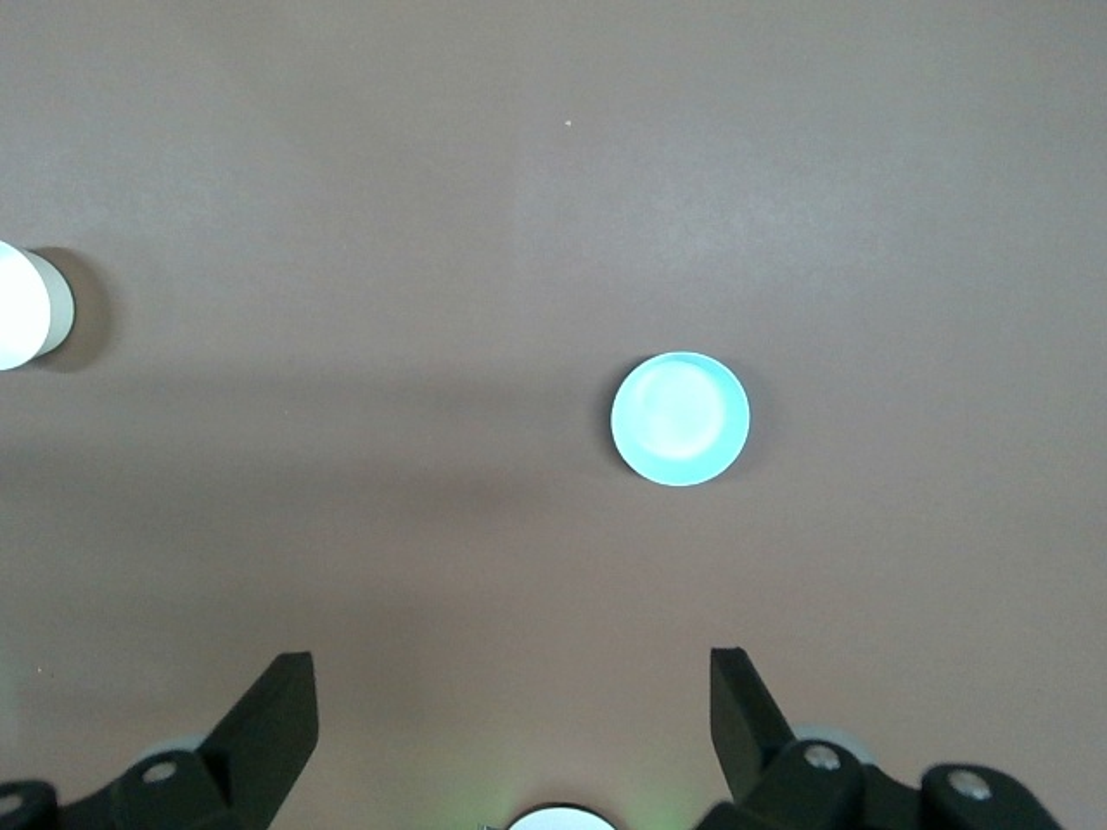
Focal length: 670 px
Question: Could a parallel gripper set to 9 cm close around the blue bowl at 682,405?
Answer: No.

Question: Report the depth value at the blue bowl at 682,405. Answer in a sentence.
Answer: Along the camera's viewing axis, the blue bowl at 682,405 is 62.0 cm out.

